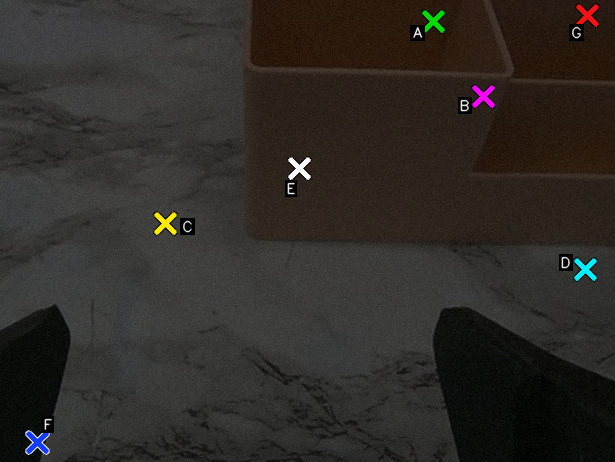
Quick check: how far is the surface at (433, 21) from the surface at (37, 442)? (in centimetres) 20.4 centimetres
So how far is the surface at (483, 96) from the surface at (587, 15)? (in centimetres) 8.1 centimetres
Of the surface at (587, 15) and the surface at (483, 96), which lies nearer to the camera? the surface at (483, 96)
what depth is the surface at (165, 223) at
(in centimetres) 26.3 centimetres
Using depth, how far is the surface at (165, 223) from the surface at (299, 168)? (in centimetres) 7.0 centimetres
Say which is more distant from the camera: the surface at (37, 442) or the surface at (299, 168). the surface at (299, 168)
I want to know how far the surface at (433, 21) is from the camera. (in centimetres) 24.8 centimetres
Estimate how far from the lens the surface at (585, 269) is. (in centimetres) 26.5 centimetres
